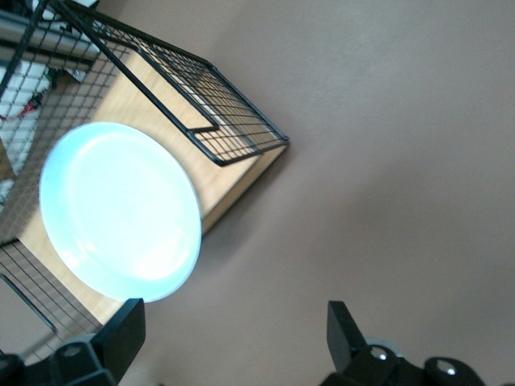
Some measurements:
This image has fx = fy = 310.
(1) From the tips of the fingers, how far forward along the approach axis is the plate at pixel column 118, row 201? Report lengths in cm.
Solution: 16.6 cm
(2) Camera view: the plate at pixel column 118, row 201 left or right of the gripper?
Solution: Left
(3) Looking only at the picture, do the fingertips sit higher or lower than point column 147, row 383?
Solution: Higher
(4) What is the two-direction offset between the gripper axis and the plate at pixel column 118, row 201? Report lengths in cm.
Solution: Left by 13.5 cm and up by 3.3 cm
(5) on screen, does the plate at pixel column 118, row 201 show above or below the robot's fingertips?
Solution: Above
